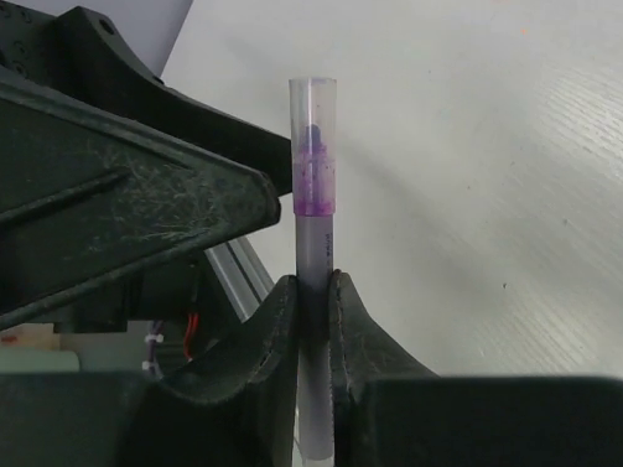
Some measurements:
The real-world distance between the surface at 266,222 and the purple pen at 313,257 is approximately 2 cm.
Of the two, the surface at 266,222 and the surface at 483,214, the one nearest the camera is the surface at 266,222.
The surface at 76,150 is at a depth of 12 cm.
